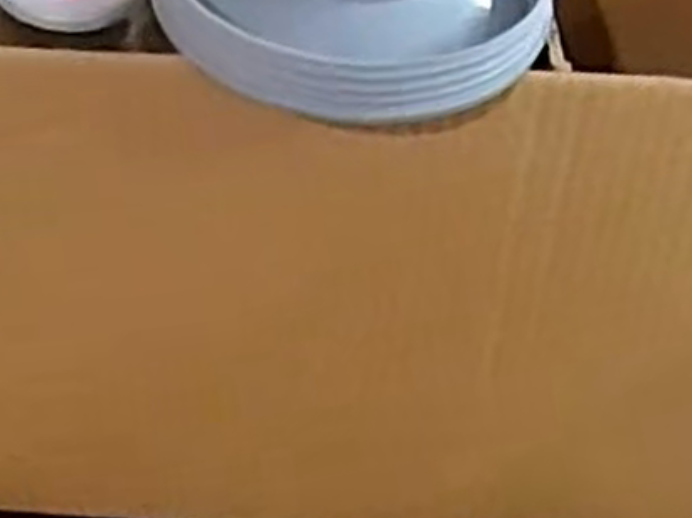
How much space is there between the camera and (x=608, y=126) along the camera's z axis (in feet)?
1.460

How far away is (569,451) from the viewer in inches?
19.79

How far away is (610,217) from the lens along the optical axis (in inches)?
18.26

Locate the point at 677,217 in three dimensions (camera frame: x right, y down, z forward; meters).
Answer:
(0.121, -0.015, 0.463)

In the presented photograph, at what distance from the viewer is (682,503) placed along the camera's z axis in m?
0.511

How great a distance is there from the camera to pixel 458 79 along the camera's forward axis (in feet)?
1.378

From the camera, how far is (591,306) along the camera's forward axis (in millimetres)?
480

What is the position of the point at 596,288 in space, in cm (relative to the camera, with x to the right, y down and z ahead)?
(9.4, 1.1, 47.8)

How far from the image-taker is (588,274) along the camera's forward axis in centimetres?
47.5

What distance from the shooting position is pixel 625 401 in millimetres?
496

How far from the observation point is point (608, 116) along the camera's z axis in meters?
0.443
